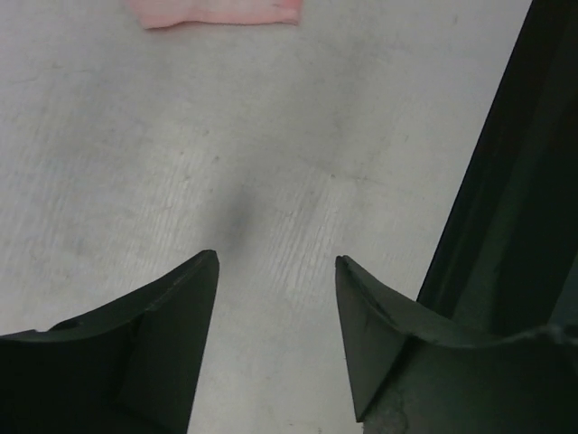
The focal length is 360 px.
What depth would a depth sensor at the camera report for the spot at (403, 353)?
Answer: about 6.4 centimetres
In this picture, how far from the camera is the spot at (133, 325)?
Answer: about 7.5 centimetres
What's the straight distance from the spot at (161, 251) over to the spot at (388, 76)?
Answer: about 21.5 centimetres
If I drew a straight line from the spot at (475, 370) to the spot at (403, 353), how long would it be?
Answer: about 2.0 centimetres
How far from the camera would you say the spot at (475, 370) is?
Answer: about 4.5 centimetres
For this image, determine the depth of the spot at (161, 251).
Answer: about 25.9 centimetres
